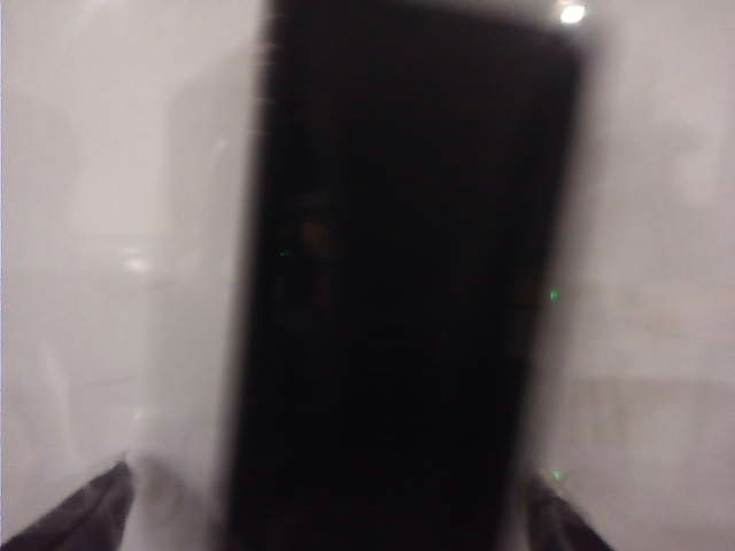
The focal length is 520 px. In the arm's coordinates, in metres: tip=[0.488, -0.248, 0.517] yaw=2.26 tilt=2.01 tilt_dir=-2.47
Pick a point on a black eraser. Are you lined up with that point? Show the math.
Black eraser: at (402, 287)
Where the gripper would land if it went straight down: (326, 485)
Error right in the image ≈ 0.015 m
Error up in the image ≈ 0.009 m
Image right, in the arm's axes = (cos(yaw), sin(yaw)) = (cos(2.26), sin(2.26)) = (-0.636, 0.772)
Image up, in the arm's axes = (-sin(yaw), cos(yaw)) = (-0.772, -0.636)
Move = error right × image right + error up × image up = 0.015 × (-0.636, 0.772) + 0.009 × (-0.772, -0.636) = (-0.016, 0.006) m
Goal = tip + move = (0.488, -0.248) + (-0.016, 0.006) = (0.472, -0.242) m
Length of the move = √((-0.016)² + 0.006²) = 0.017 m
Lined up (within 0.02 m)? 0.017 < 0.02, so yes
